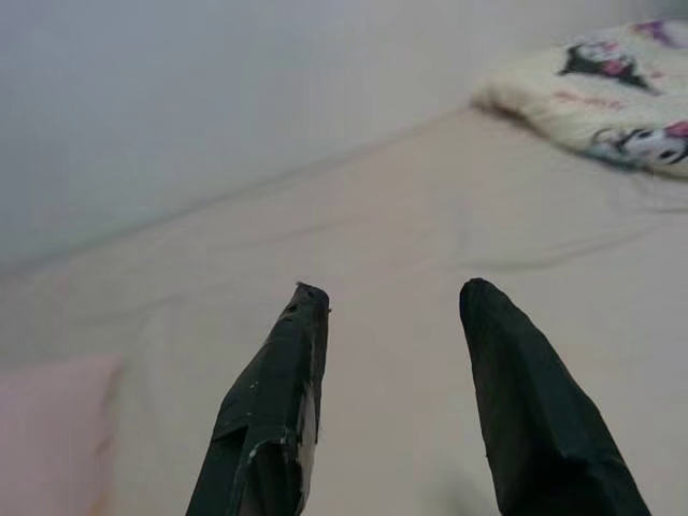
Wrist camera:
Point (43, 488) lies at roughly 41.0 cm from the camera.
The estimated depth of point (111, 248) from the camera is 80.4 cm.
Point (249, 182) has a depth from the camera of 88.3 cm.
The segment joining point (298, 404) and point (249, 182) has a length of 85.4 cm.
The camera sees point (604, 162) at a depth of 82.2 cm.
